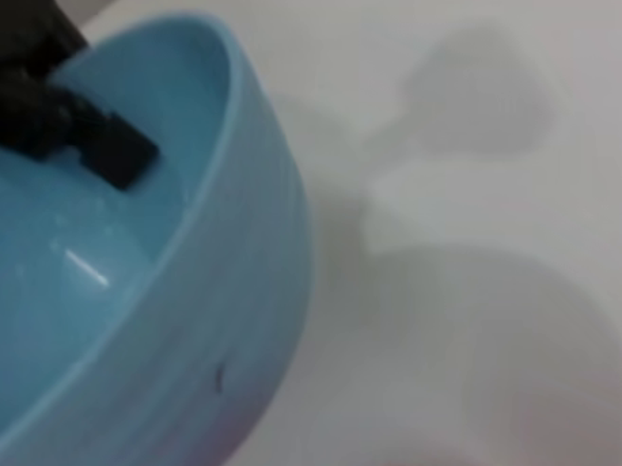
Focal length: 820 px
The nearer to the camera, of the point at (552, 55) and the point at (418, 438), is the point at (418, 438).
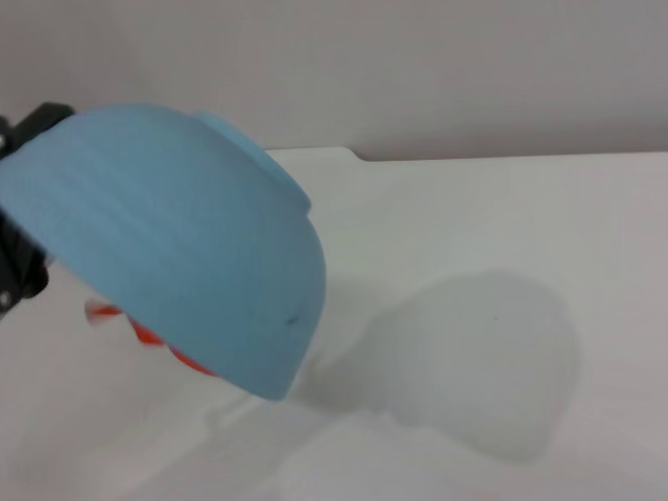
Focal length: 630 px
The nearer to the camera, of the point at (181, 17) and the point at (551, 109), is the point at (551, 109).
